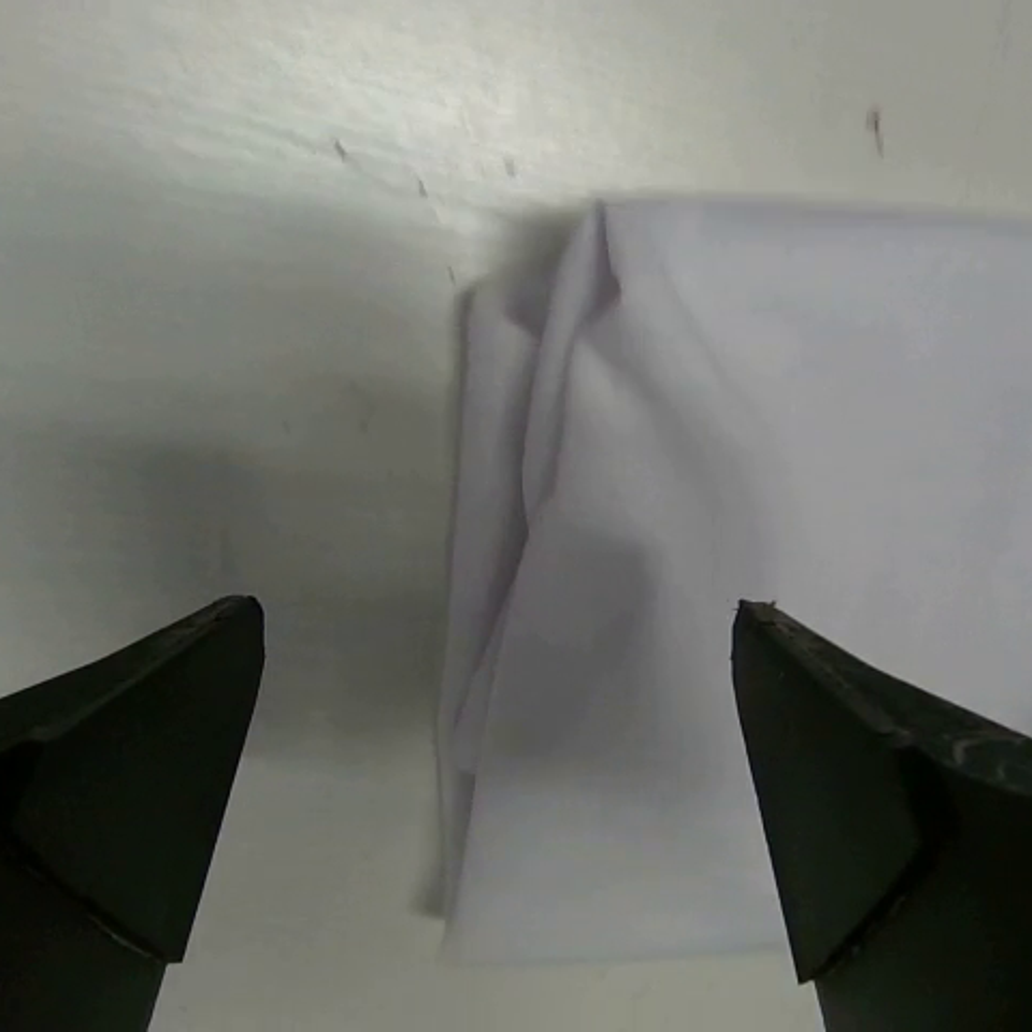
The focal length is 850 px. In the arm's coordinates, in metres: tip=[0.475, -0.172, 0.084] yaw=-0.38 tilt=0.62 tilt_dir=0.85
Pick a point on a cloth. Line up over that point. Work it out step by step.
Cloth: pixel (938, 435)
Spot straight below the gripper: (441, 512)
Offset right in the image ≈ 0.138 m
Offset up in the image ≈ 0.014 m
Image right, in the arm's axes = (cos(yaw), sin(yaw)) = (cos(-0.38), sin(-0.38)) = (0.929, -0.371)
Image up, in the arm's axes = (-sin(yaw), cos(yaw)) = (0.371, 0.929)
Move = offset right · image right + offset up · image up = 0.138 · (0.929, -0.371) + 0.014 · (0.371, 0.929) = (0.133, -0.038) m
Goal = tip + move = (0.475, -0.172) + (0.133, -0.038) = (0.608, -0.210) m
Distance to move = √(0.133² + (-0.038)²) = 0.138 m
Lined up before moving (within 0.02 m)? 0.138 ≥ 0.02, so no
